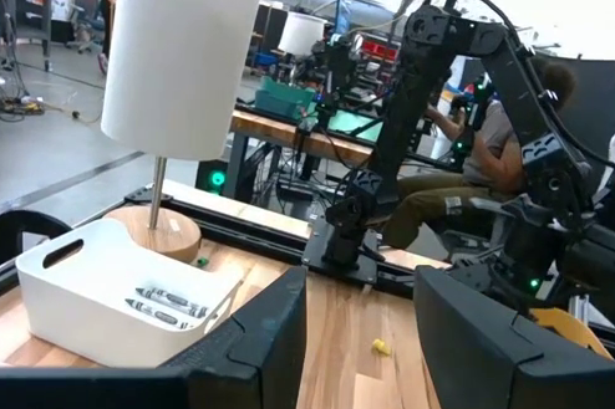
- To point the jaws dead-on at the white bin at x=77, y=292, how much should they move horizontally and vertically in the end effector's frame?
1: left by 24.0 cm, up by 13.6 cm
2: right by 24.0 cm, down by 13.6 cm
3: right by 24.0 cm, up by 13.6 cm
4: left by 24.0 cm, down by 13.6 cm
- 4
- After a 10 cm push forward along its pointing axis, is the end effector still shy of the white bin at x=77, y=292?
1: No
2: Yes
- 2
